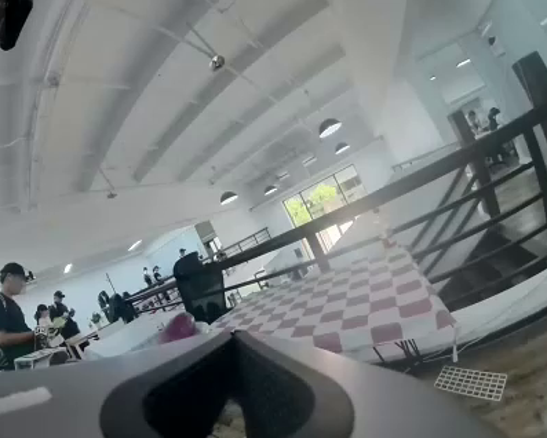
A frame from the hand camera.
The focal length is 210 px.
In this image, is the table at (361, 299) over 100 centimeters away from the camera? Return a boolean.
false

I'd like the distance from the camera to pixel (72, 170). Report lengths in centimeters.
Around 289 centimeters.

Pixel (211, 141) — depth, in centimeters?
Depth: 500 centimeters.

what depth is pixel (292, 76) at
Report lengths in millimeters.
4151 millimeters from the camera.

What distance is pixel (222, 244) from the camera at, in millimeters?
5435 millimeters, roughly.

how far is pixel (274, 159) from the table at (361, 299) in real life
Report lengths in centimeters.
The distance is about 611 centimeters.

